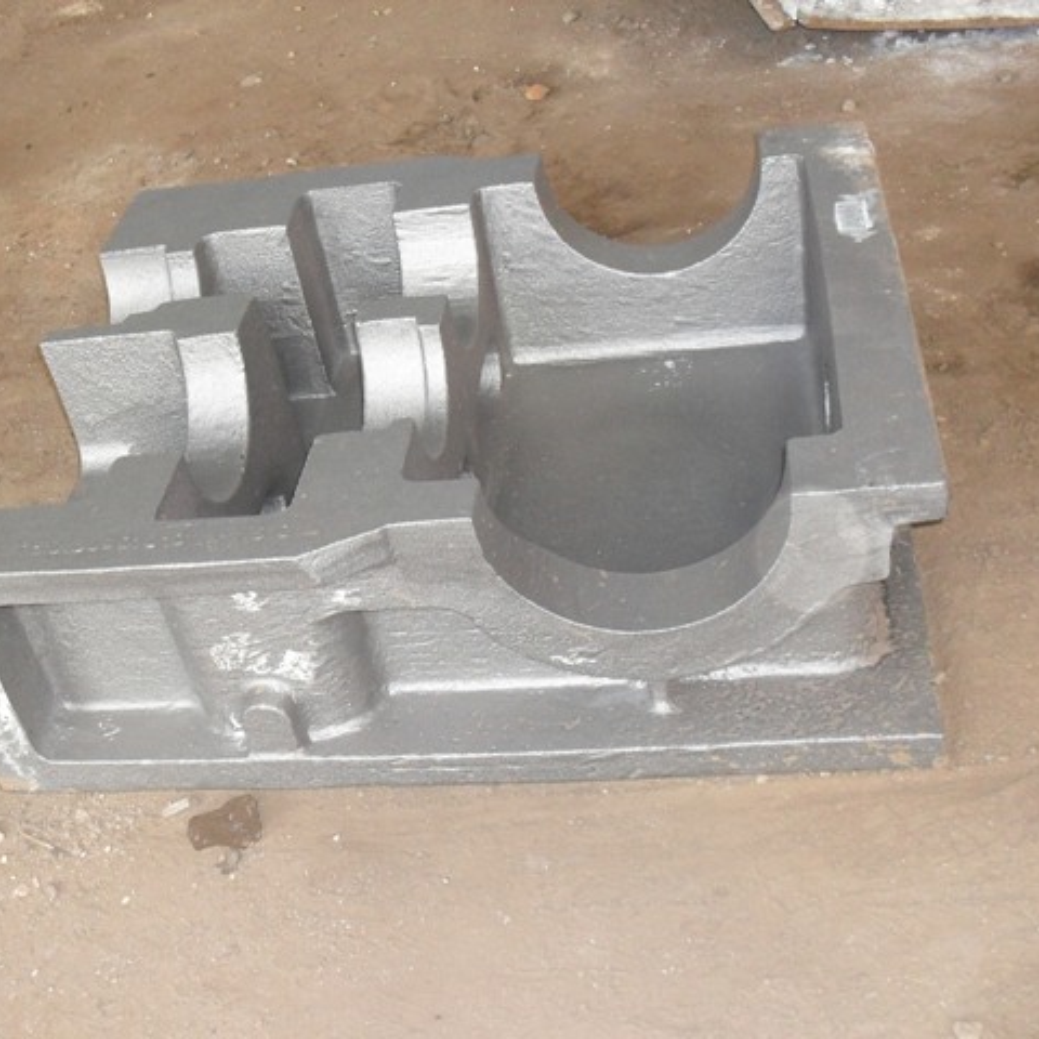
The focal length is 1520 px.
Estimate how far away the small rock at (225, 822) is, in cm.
155.7
